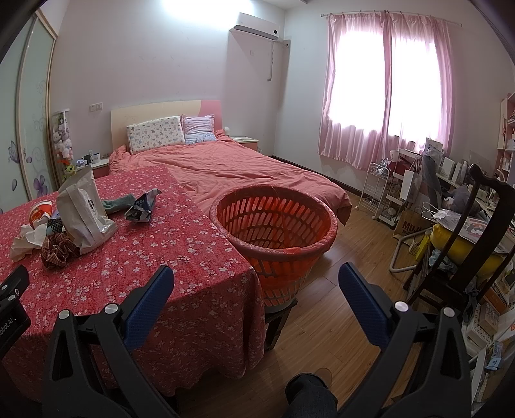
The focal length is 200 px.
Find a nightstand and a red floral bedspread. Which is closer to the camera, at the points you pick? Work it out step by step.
Nightstand: pixel (251, 141), depth ≈ 265.3 cm
Red floral bedspread: pixel (210, 324), depth ≈ 24.4 cm
Compare the depths: 24.4 < 265.3
Closer to the camera: red floral bedspread
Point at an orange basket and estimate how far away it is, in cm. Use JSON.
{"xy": [281, 228], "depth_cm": 56.8}
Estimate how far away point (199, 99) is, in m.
2.26
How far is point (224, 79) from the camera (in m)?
2.32
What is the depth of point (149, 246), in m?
0.27
